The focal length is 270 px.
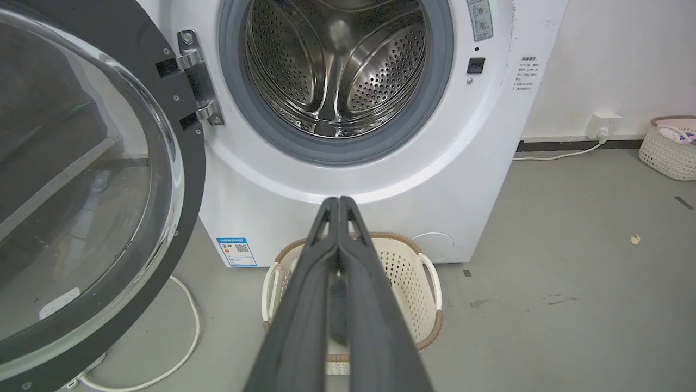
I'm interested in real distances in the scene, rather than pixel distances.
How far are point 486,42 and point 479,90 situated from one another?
2.65 inches

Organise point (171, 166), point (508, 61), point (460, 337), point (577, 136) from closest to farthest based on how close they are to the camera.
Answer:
point (171, 166) → point (508, 61) → point (460, 337) → point (577, 136)

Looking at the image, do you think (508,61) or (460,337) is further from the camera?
(460,337)

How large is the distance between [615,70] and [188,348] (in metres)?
1.500

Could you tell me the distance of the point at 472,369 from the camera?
49.5 cm

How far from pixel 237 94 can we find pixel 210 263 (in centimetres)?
50.6

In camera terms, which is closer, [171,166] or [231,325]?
[171,166]

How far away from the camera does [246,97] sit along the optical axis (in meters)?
0.419

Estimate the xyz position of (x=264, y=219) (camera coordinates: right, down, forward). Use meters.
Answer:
(-0.169, 0.062, 0.558)

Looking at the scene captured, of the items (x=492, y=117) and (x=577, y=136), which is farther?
(x=577, y=136)

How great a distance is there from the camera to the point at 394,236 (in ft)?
1.857

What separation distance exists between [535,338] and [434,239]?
280 mm

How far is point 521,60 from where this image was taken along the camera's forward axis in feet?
1.173

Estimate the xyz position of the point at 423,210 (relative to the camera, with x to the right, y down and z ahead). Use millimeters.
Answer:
(157, 43, 535)

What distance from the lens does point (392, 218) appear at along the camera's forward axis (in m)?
0.549

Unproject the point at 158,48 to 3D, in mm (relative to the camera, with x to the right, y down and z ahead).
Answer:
(-229, -174, 317)

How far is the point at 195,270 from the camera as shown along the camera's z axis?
0.705 metres

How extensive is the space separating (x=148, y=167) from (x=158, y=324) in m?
0.474

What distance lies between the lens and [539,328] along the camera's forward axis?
0.546 metres

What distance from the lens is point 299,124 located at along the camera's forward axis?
0.490 metres

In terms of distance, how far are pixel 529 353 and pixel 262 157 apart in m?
0.643

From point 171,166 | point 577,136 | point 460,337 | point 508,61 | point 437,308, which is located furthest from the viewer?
point 577,136

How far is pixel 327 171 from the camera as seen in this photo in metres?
0.503
